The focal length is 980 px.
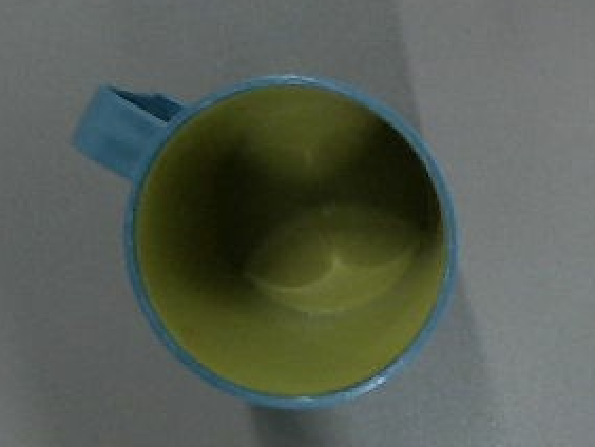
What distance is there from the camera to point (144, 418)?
1.169 feet

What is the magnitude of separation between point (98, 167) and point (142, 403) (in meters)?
0.084

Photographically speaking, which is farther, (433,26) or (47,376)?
(47,376)

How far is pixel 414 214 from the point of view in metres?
0.337

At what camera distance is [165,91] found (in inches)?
13.51

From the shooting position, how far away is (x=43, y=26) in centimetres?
34.5

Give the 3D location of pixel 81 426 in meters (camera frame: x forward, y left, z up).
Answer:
(0.359, 0.074, -0.070)

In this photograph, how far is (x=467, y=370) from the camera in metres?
0.342

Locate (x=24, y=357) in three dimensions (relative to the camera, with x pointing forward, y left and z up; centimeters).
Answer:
(35.8, 9.4, -4.6)

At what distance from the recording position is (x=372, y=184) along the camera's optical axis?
1.107ft

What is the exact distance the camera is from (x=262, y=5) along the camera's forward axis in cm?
33.6

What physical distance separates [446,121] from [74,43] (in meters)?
0.132

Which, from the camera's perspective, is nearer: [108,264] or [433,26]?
[433,26]

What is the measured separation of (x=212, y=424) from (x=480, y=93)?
0.148m

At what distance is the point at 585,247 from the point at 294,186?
4.07 inches

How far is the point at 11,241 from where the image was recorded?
13.96 inches
